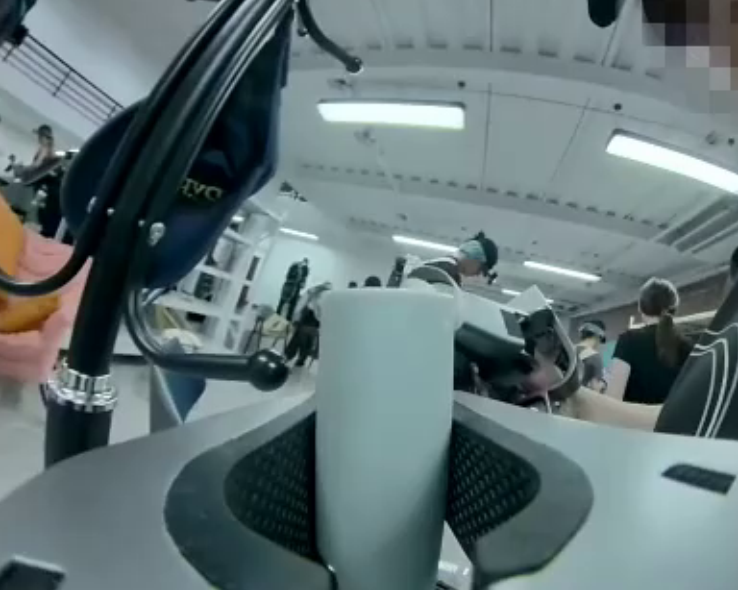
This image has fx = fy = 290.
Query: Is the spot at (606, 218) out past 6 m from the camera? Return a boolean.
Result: false
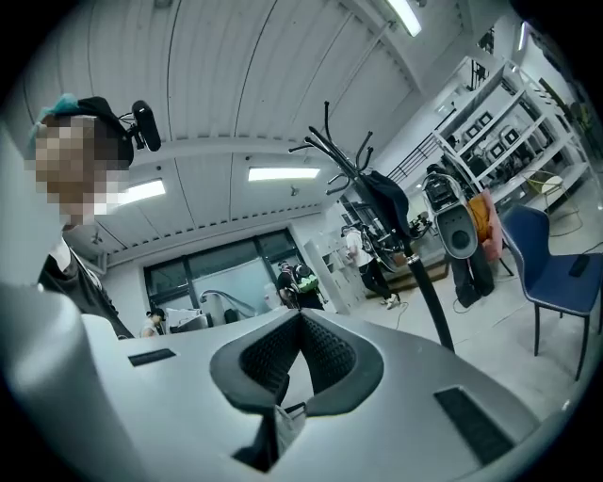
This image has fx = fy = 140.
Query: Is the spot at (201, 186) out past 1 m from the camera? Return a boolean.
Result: true
